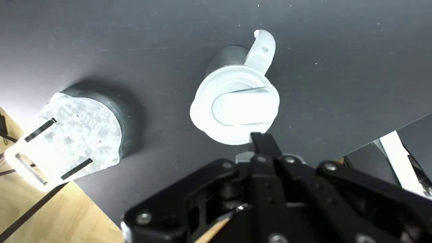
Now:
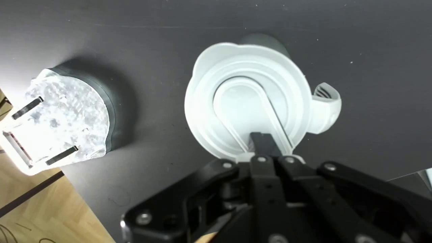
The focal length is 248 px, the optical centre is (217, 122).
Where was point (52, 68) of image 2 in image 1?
[62, 91]
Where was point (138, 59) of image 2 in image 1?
[143, 76]
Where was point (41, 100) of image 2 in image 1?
[54, 121]
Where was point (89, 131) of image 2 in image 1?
[103, 143]
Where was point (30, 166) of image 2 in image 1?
[45, 183]
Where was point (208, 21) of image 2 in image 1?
[201, 40]
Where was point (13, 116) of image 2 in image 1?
[26, 139]
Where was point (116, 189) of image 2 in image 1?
[129, 192]
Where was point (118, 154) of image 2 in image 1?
[130, 160]
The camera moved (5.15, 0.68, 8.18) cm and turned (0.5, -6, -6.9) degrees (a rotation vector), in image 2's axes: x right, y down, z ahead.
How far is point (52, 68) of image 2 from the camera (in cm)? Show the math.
Same point in image 1: (62, 91)
Lens distortion: small
Without the rotation = (62, 91) rotated by (-0.5, 6, 6.9) degrees = (100, 79)
Parallax in x = 100 - 52 = 48 px
Pixels from centre = 100 - 217 = -117 px
Depth = (focal length * move right - pixels from centre * move ahead) / parallax = (248 * 5.15 - (-117) * 8.18) / 48 = (1277.2 - (-957.06)) / 48 = 2234.26 / 48 = 46.5 cm
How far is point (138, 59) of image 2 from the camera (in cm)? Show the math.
Same point in image 1: (143, 76)
Lens distortion: small
Without the rotation = (143, 76) rotated by (-0.5, 6, 6.9) degrees = (176, 73)
Parallax in x = 176 - 138 = 38 px
Pixels from centre = 176 - 217 = -41 px
Depth = (focal length * move right - pixels from centre * move ahead) / parallax = (248 * 5.15 - (-41) * 8.18) / 38 = (1277.2 - (-335.38)) / 38 = 1612.58 / 38 = 42.4 cm
